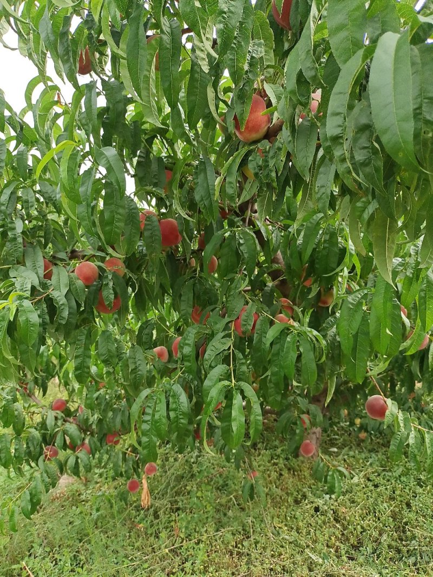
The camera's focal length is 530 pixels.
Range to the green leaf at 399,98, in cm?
49.2 cm
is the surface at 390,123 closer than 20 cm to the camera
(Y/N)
N
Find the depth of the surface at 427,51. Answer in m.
0.514 m
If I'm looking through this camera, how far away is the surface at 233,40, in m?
0.702 m
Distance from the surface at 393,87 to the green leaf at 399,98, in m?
0.012 m
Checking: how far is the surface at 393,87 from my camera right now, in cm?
49.3 cm
